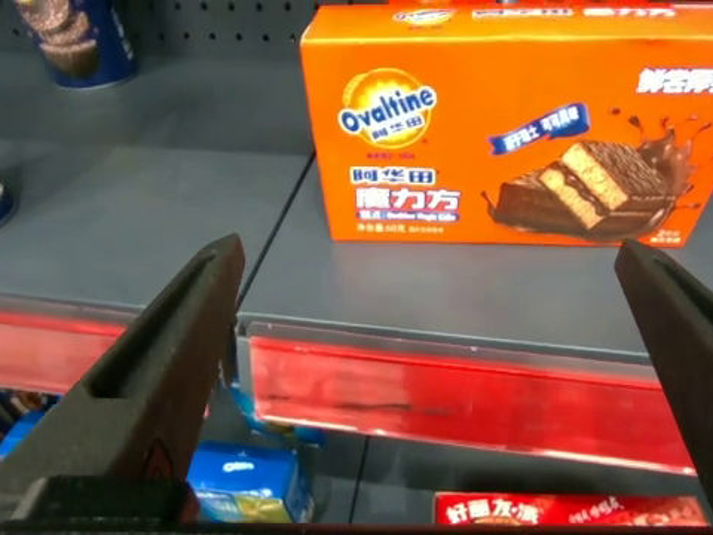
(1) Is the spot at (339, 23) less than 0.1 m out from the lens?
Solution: no
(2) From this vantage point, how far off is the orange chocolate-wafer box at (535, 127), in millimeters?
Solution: Depth: 220 mm.
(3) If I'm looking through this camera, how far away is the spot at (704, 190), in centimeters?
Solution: Close to 22.8 cm.
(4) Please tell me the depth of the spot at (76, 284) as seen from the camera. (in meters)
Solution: 0.274 m or so.
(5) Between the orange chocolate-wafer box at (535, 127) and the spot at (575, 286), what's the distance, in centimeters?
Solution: About 8.4 cm, straight-line.
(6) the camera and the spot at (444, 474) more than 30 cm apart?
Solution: yes
